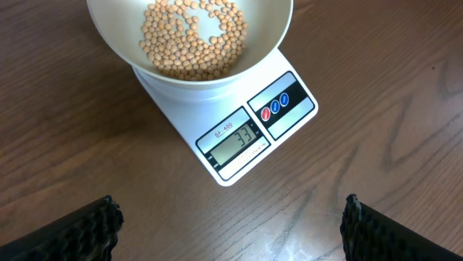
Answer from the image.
<question>Tell me the horizontal and vertical moves to align the end effector with the white bowl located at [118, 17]. Round it. Say it as you would aloud.</question>
<answer>Left: ten centimetres, up: seven centimetres.</answer>
<question>Along the approach direction, how far must the gripper still advance to reach the white scale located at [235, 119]? Round it. Say it as you would aloud.</question>
<answer>Seventeen centimetres.</answer>
<question>How far is the white bowl beyond where the jaws currently end, along the gripper axis? Round it. Say it as you would aloud.</question>
<answer>Sixteen centimetres.</answer>
